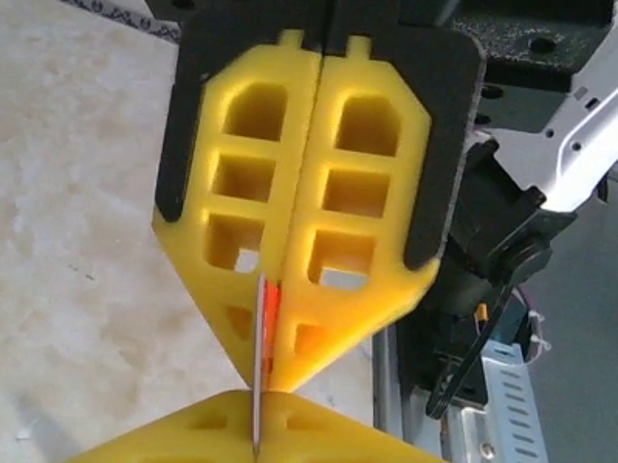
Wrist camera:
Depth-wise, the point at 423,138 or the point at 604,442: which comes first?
point at 423,138
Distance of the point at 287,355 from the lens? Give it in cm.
10.9
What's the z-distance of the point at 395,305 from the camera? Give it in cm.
10.6
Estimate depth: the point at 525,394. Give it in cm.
50.6
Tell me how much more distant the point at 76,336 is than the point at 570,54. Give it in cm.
25.0
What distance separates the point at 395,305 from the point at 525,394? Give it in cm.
44.5
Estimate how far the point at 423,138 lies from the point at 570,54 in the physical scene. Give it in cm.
5.2
